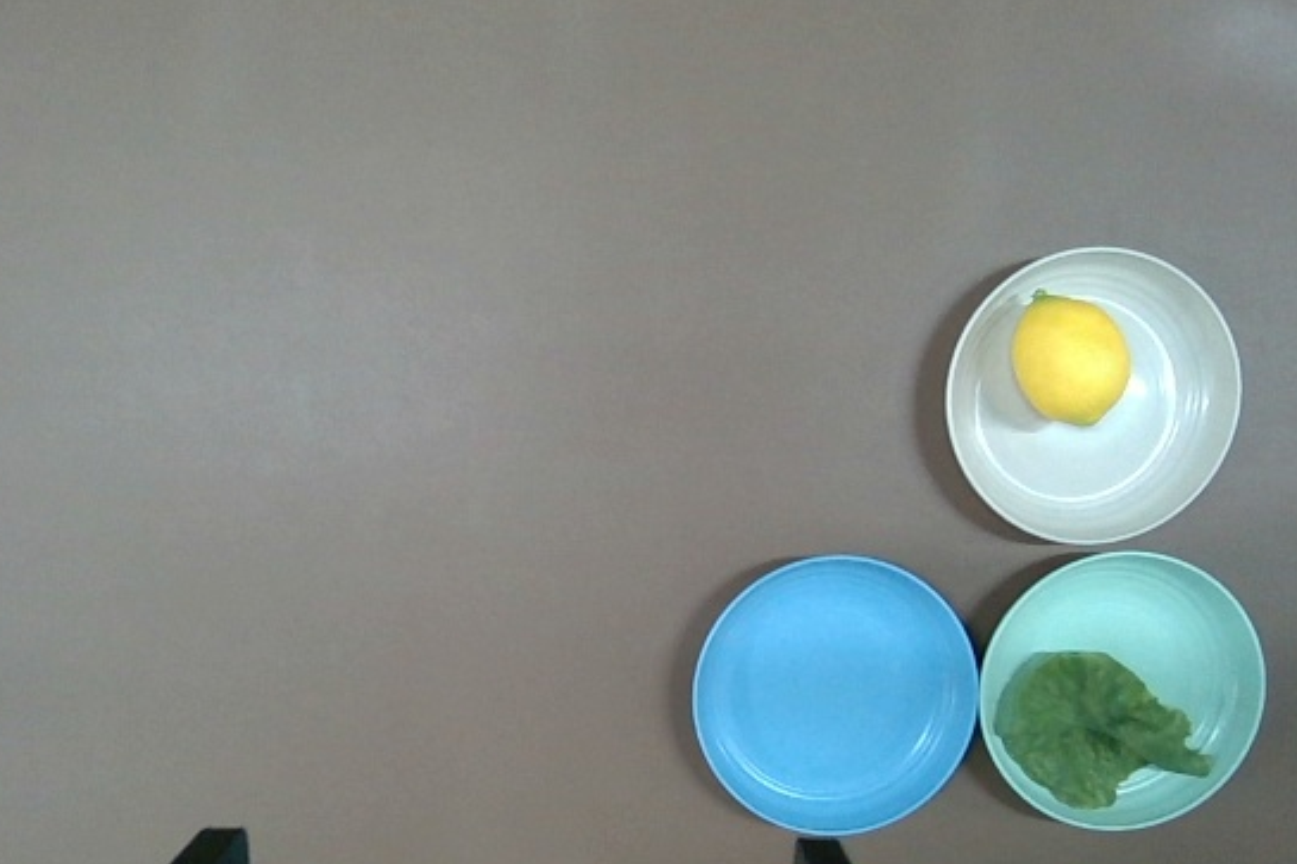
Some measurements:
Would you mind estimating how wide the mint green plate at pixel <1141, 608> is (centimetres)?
19.6 centimetres, roughly.

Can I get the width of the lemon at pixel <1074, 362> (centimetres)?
Around 7.2 centimetres across.

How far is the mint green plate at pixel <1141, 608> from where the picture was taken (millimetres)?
Maybe 646 millimetres.

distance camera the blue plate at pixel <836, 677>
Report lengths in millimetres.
About 655 millimetres.

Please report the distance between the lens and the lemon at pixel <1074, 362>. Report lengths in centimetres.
The depth is 57.4 centimetres.

